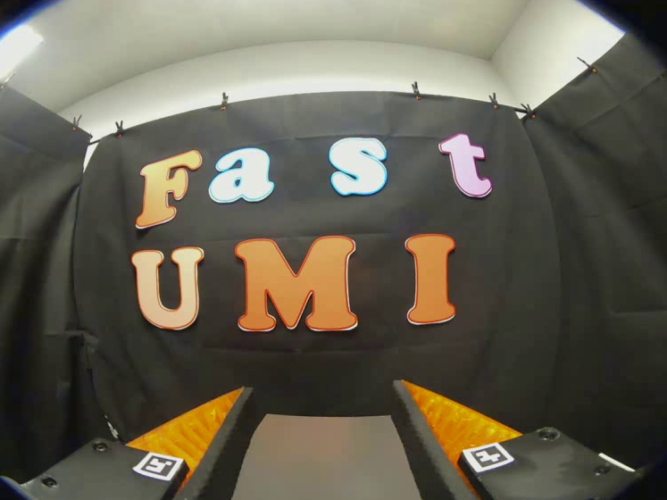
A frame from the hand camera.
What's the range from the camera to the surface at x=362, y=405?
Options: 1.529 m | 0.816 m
0.816 m

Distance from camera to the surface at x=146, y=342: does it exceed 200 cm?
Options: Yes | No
No

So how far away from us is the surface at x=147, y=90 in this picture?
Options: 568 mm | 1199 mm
1199 mm

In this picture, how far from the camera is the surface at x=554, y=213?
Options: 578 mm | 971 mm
971 mm

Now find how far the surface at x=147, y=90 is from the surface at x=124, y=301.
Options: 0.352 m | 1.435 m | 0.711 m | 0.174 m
1.435 m

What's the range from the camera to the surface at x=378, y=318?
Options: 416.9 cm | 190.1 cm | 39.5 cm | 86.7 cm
86.7 cm

